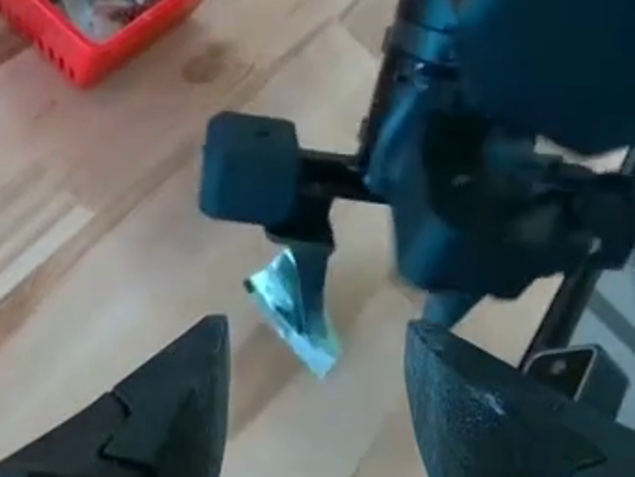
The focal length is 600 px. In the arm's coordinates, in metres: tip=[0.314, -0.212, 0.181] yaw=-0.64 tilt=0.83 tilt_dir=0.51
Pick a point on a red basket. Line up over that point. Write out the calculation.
Red basket: pixel (86, 58)
Going straight down, the gripper lands at: (125, 434)
Error right in the picture: about -0.041 m
Error up in the picture: about 0.158 m
Picture right, in the arm's axes = (cos(yaw), sin(yaw)) = (cos(-0.64), sin(-0.64)) = (0.802, -0.597)
Picture up, in the arm's axes = (-sin(yaw), cos(yaw)) = (0.597, 0.802)
Move = error right * picture right + error up * picture up = -0.041 * (0.802, -0.597) + 0.158 * (0.597, 0.802) = (0.061, 0.151) m
Target = tip + move = (0.314, -0.212) + (0.061, 0.151) = (0.375, -0.061) m
Length of the move = sqrt(0.061^2 + 0.151^2) = 0.163 m
Lined up already (within 0.02 m)? 0.163 >= 0.02, so no
